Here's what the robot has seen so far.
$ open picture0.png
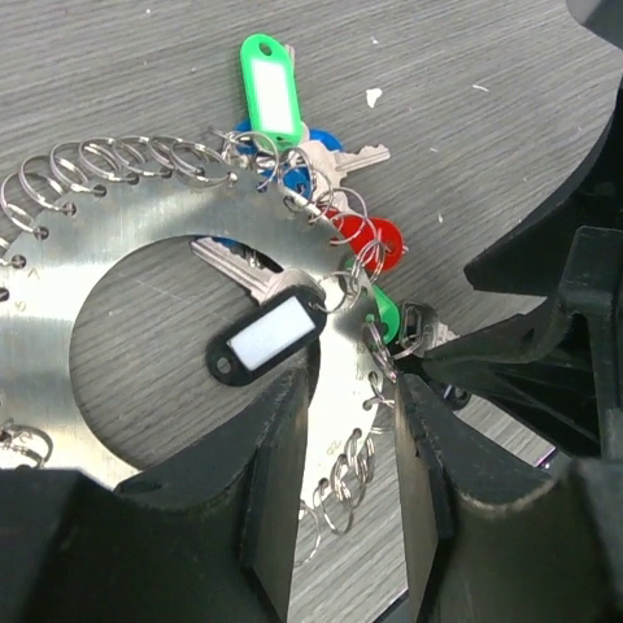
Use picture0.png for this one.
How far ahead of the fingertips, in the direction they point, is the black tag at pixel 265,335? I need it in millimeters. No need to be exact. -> approximately 44 mm
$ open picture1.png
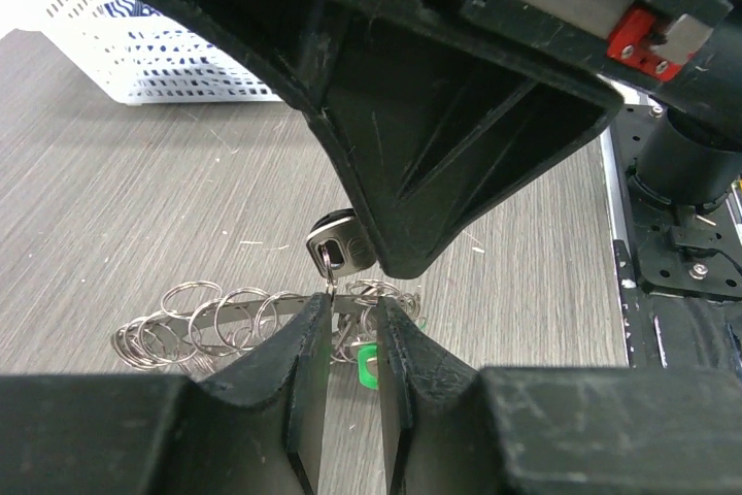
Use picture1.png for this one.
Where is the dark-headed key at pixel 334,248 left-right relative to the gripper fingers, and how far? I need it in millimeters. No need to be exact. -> left 5 mm
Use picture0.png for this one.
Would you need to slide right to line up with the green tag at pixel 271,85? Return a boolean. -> false
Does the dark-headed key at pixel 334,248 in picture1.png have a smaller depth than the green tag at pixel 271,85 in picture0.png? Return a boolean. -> true
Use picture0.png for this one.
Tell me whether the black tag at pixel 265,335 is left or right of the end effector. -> left
